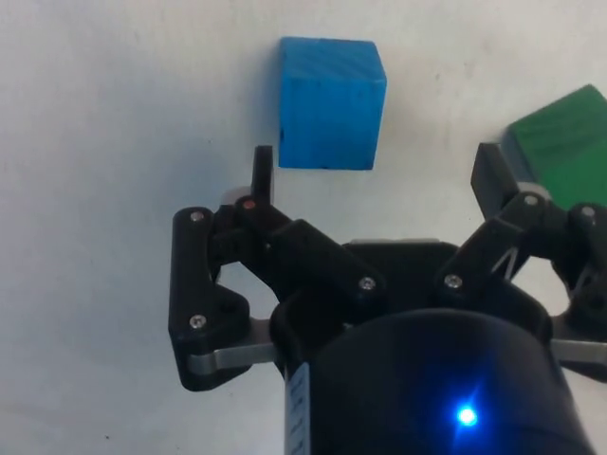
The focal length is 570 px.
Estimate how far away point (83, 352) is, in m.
0.461
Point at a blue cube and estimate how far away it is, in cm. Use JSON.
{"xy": [334, 78], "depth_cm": 26.9}
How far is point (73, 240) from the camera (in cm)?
38.8
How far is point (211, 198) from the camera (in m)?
0.368
